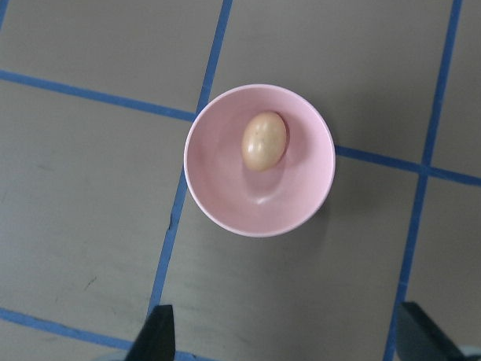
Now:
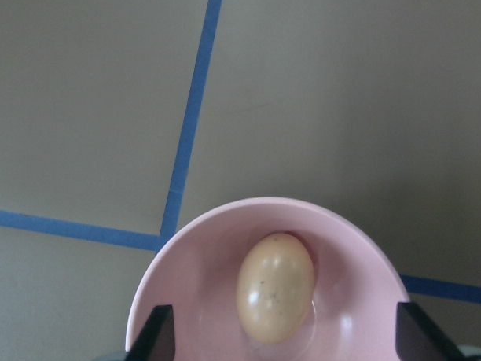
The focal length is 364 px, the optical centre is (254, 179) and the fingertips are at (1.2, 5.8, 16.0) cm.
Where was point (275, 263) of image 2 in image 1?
[264, 126]
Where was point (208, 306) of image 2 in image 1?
[224, 154]
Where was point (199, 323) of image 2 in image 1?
[218, 163]
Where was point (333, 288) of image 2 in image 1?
[297, 148]
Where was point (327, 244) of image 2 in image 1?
[296, 120]
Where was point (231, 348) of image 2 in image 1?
[236, 179]
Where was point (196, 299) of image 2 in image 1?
[217, 148]
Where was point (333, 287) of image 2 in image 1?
[297, 147]
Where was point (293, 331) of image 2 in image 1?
[273, 168]
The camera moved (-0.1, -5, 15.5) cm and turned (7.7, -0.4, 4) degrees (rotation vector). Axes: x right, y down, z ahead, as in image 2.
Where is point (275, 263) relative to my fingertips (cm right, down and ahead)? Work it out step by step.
In image 1: (264, 126)
Lens distortion: small
Corrected for the turn = (264, 126) rotated by (-7.7, 0.4, -4) degrees = (264, 175)
Shift in y = 175 - 263 = -88 px
Pixels from centre = 175 - 179 = -4 px
Depth = (focal length * move down - pixels from centre * move ahead) / shift = (364 * (-5) - (-4) * 15.5) / (-88) = (-1820 - (-62)) / (-88) = -1758 / (-88) = 20.0 cm
Right of the camera = (x - centre x) * depth / focal length = (275 - 254) * 20.0 / 364 = 1.2 cm
Down from the camera = (y - centre y) * depth / focal length = (263 - 179) * 20.0 / 364 = 4.6 cm
Offset = (right, down, depth) - fingertips = (1.2, 4.6, 20.0) - (1.2, 5.8, 16.0) = (0.0, -1.2, 4.0) cm
Would the fingertips close on that exact spot? no
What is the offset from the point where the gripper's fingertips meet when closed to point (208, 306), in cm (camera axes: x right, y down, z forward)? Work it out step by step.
In image 1: (224, 154)
Lens distortion: small
Corrected for the turn = (224, 154) rotated by (-7.7, 0.4, -4) degrees = (227, 205)
Shift in y = 205 - 306 = -101 px
Pixels from centre = 205 - 179 = 26 px
Depth = (focal length * move down - pixels from centre * move ahead) / shift = (364 * (-5) - 26 * 15.5) / (-101) = (-1820 - 403) / (-101) = -2223 / (-101) = 22.0 cm
Right of the camera = (x - centre x) * depth / focal length = (208 - 254) * 22.0 / 364 = -2.8 cm
Down from the camera = (y - centre y) * depth / focal length = (306 - 179) * 22.0 / 364 = 7.7 cm
Offset = (right, down, depth) - fingertips = (-2.8, 7.7, 22.0) - (1.2, 5.8, 16.0) = (-4.0, 1.9, 6.0) cm
Would the fingertips close on that exact spot? no
